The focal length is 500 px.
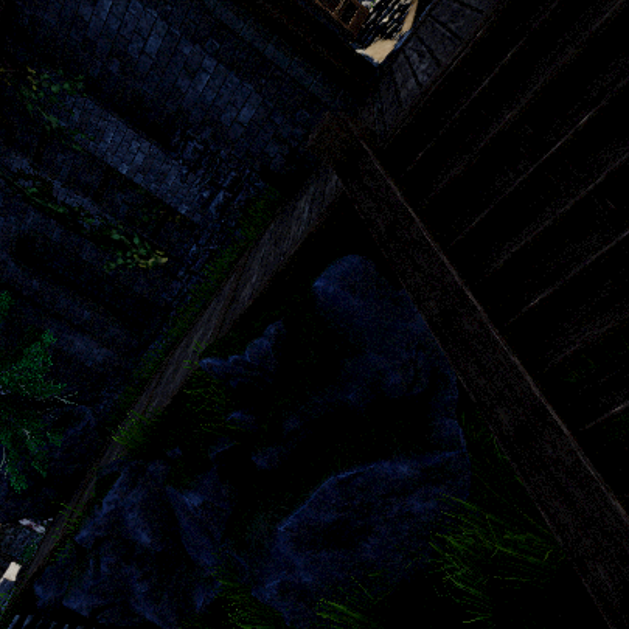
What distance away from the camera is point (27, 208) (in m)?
11.3

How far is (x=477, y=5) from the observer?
456 cm

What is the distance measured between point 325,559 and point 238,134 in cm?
566

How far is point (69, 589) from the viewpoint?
22.2ft

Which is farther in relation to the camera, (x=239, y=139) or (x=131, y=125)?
(x=131, y=125)

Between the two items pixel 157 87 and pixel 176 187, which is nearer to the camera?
pixel 157 87

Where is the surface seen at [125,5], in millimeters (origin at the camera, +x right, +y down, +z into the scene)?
(-2466, -3958, 6311)

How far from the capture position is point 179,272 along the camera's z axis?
11.8 metres

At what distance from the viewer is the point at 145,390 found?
10324 millimetres

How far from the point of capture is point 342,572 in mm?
4118

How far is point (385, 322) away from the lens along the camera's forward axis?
4.26m

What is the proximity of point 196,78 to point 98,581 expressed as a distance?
7108 mm

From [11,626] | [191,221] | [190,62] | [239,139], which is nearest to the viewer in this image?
[190,62]

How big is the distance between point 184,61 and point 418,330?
5.00 metres

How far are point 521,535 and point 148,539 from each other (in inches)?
170

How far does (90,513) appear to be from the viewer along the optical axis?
5.90 meters

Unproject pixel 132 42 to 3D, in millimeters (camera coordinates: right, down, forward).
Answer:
(-2457, -3614, 6546)

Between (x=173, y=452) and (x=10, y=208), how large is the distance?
29.4 ft

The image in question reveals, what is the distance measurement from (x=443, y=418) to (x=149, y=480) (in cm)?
382

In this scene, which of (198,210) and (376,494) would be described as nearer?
(376,494)

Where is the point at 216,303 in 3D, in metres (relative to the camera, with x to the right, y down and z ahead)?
(-1.70, -0.17, 8.31)

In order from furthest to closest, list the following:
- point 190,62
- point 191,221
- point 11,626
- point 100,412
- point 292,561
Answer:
point 100,412
point 191,221
point 11,626
point 190,62
point 292,561

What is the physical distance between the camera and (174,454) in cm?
582
